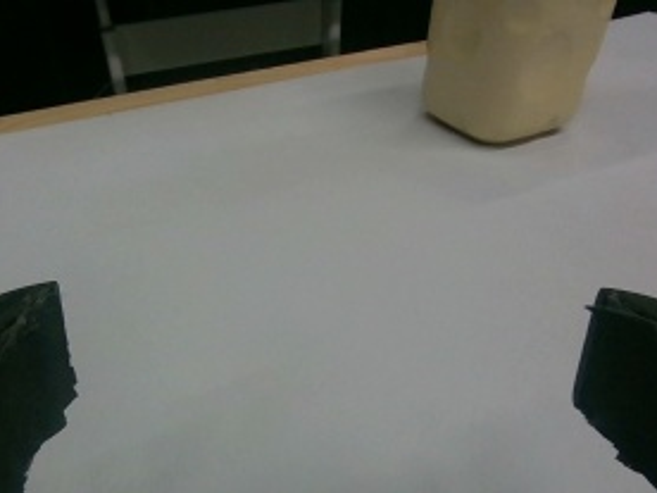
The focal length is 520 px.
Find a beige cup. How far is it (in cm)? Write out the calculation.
Position in the image: (512, 48)
Edge pixels: (427, 71), (586, 71)
Apparent size = 586 - 427 = 159 px
True size ~ 9.4 cm
Depth = focal length * true size / apparent size = 520 * 9.4 / 159 = 30.7 cm
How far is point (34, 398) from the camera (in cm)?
7.8
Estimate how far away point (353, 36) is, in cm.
198.8
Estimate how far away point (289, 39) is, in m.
1.78
